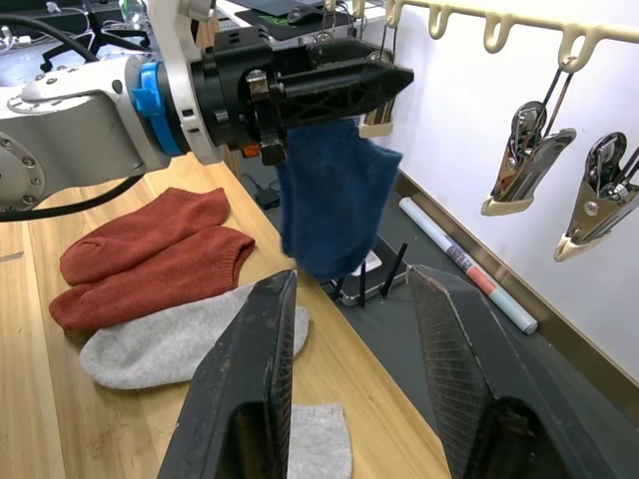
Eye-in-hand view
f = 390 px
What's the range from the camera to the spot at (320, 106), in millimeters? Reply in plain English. The spot at (320, 106) is at a depth of 195 mm.
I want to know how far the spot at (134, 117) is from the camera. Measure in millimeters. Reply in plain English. Looking through the camera, the spot at (134, 117) is about 195 mm away.
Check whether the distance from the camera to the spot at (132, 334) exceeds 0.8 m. No.
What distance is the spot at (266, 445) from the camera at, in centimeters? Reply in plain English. Relative to the camera, the spot at (266, 445) sits at a depth of 6.3 cm.
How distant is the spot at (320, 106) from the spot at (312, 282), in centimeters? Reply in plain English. From the spot at (312, 282) to the spot at (320, 106) it is 22.2 cm.
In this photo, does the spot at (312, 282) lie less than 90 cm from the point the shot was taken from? Yes.
